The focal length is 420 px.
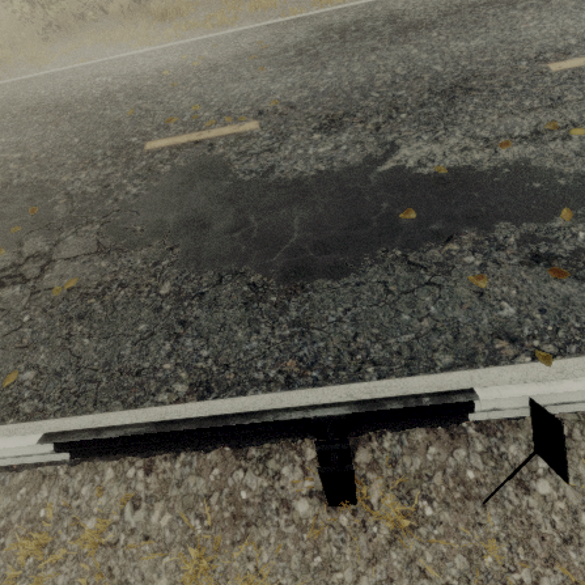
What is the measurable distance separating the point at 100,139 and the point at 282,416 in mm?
5082

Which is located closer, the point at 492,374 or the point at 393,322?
the point at 492,374

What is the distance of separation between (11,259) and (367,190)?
3.95 meters

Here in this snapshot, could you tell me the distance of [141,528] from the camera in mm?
2980

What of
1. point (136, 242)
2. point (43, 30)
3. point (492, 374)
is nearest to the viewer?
point (492, 374)

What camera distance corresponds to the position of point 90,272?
13.6 feet

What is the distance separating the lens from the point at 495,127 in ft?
15.0

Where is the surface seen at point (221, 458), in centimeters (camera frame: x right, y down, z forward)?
(-53, 121, 316)

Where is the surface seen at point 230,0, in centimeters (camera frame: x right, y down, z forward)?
(-133, -629, 846)

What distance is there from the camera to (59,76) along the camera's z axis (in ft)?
24.2

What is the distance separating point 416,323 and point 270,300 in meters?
1.22

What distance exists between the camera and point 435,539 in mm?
2668

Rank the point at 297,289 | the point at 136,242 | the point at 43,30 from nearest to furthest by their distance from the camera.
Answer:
the point at 297,289
the point at 136,242
the point at 43,30

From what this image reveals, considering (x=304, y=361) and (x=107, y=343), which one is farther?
(x=107, y=343)

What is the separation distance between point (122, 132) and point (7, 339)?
3269mm

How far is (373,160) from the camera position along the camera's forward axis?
14.9 feet

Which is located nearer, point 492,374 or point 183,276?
point 492,374

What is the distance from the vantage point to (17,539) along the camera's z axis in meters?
2.93

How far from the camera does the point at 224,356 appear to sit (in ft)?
11.4

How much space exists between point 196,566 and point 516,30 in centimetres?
712

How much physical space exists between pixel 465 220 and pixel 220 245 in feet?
7.59

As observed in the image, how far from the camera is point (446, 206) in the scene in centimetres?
404

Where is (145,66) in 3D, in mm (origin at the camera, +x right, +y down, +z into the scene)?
(-2624, -4051, 6997)
